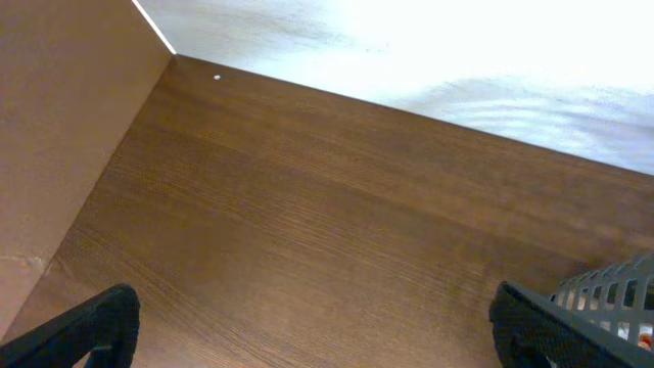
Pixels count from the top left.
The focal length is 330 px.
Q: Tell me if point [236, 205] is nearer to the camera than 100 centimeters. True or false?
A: true
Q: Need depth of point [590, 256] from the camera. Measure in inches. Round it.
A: It's about 17 inches away.
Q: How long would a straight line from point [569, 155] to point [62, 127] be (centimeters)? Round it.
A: My estimate is 74 centimeters.
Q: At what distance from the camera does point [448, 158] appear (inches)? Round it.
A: 20 inches from the camera.
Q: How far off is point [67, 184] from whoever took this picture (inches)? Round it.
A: It's 20 inches away.
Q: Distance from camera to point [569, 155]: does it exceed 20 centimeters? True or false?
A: true
